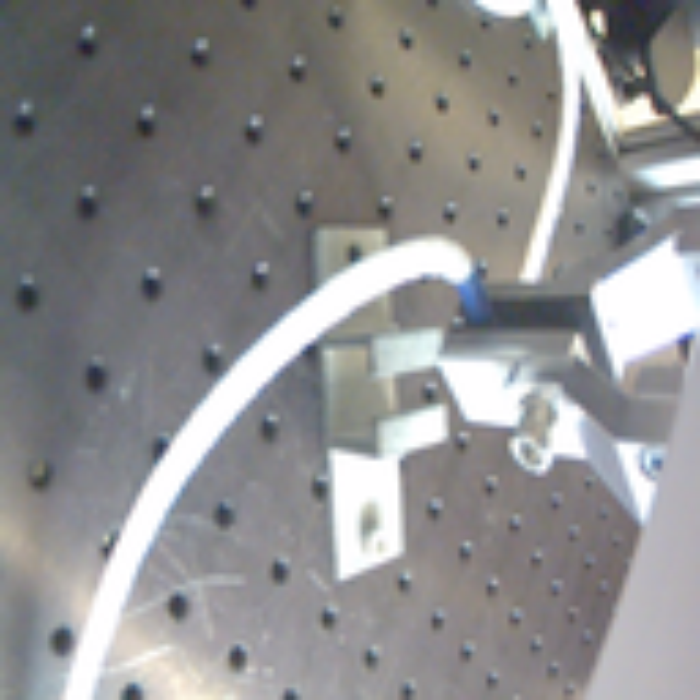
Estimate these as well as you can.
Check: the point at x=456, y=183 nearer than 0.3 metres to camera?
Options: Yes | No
Yes
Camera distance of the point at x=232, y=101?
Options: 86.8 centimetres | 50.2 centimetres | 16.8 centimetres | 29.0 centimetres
16.8 centimetres
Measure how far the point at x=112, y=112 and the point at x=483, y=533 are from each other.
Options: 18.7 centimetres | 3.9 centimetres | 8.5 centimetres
18.7 centimetres
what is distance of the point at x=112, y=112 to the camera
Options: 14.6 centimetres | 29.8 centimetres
14.6 centimetres
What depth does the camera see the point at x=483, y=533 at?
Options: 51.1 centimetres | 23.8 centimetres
23.8 centimetres
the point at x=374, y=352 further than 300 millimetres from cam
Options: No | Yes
No
